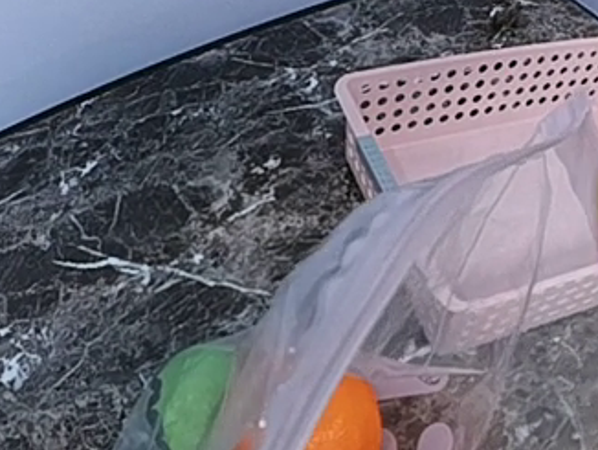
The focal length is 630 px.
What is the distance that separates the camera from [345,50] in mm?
615

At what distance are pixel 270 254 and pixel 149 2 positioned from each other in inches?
11.52

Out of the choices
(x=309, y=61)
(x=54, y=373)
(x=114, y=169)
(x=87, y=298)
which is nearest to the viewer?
(x=54, y=373)

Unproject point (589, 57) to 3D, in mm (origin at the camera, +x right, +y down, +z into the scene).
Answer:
(263, -150, 514)

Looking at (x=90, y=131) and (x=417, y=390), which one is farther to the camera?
(x=90, y=131)

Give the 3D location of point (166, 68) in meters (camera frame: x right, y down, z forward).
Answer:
(-0.129, -0.155, 0.599)

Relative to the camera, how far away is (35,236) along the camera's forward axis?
1.568 ft

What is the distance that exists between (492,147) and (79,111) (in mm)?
379

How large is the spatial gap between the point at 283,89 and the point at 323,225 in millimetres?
163

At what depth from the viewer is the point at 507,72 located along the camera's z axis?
500mm

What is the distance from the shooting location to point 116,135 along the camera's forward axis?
1.787ft

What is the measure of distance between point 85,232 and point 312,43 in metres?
0.301

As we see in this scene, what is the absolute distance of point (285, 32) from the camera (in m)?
0.635

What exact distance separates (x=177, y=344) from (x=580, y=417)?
27.5 cm

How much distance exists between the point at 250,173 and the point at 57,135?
18.9cm

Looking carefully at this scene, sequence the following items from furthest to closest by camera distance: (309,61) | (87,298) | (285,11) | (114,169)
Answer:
1. (285,11)
2. (309,61)
3. (114,169)
4. (87,298)

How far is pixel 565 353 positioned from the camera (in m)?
0.388

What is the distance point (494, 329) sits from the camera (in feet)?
1.276

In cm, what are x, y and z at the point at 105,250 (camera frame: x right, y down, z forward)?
(-14.9, 1.9, 46.9)

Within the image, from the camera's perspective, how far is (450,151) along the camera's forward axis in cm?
52.6

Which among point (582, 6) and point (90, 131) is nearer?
point (90, 131)

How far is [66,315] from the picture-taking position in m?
0.433

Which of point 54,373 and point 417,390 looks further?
point 54,373
